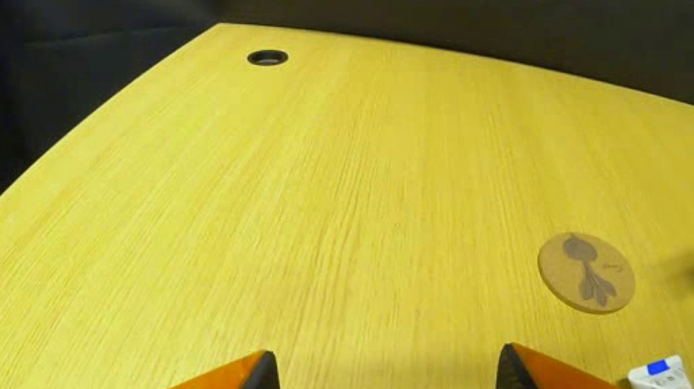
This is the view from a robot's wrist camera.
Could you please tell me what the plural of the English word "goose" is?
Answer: The plural of "goose" is "geese".
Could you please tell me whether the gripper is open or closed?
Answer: The gripper is open, with its two fingers well apart.
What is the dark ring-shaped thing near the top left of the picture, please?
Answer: It looks like a round, black-rimmed hole in the surface, much like a desk cable hole.
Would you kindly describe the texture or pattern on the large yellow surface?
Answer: It has a fine, streaky wood-grain pattern.
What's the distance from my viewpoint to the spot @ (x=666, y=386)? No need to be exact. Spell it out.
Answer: Eighteen centimetres
